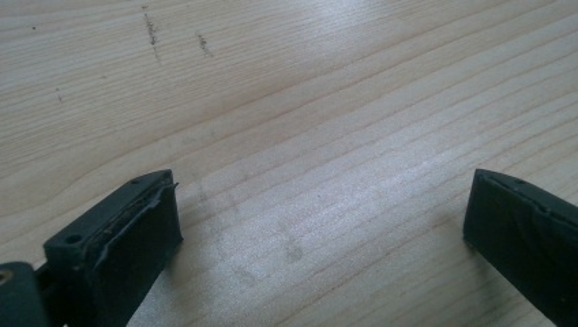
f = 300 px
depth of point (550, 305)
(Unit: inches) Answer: 2.4 in
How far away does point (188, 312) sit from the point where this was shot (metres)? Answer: 0.089 m
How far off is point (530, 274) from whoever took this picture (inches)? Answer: 2.6 in
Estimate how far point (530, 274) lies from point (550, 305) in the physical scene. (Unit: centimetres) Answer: 0.6 cm
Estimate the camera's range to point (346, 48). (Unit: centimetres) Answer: 13.5 cm
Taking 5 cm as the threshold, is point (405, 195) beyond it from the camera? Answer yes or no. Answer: Yes
